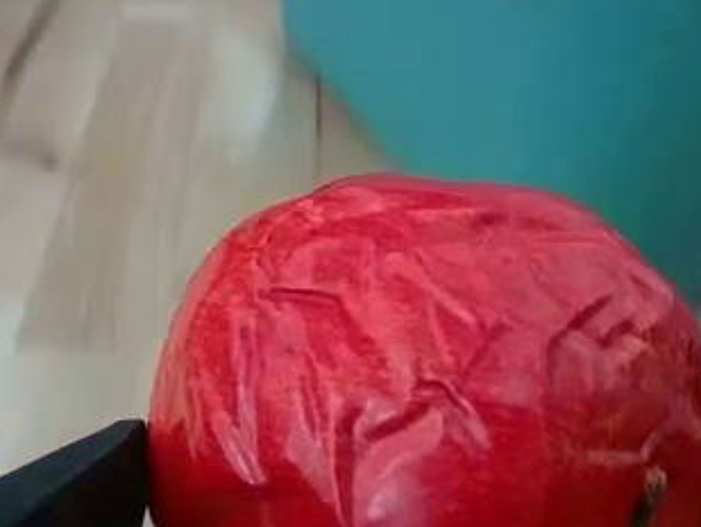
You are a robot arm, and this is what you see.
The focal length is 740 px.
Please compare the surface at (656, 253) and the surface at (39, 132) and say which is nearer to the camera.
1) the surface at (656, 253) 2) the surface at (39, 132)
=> 1)
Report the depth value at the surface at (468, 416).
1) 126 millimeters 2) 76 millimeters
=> 2)
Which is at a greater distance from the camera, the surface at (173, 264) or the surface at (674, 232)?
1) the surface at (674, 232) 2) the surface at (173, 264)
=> 2)
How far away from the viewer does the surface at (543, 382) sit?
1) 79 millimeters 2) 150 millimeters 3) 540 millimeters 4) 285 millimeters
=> 1)
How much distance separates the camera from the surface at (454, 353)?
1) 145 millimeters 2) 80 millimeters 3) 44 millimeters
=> 2)
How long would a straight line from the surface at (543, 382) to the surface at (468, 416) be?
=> 10 millimeters
